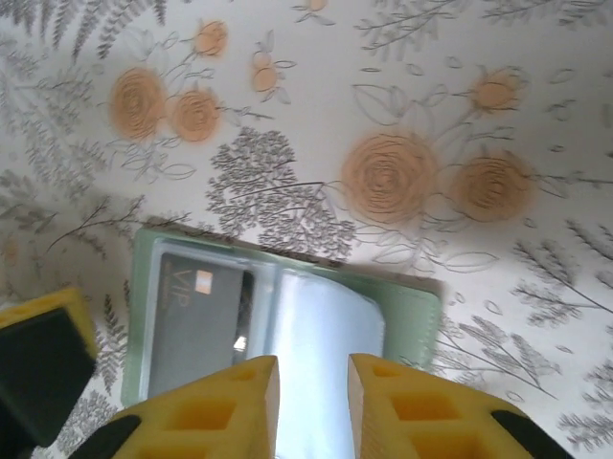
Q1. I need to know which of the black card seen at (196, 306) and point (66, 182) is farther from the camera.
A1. point (66, 182)

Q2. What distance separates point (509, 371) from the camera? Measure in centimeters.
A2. 15.1

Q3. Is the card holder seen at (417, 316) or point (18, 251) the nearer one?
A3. card holder seen at (417, 316)

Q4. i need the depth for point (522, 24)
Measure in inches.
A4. 5.7

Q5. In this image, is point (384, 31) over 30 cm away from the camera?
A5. No

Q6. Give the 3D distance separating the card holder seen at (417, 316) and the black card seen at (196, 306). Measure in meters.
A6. 0.107

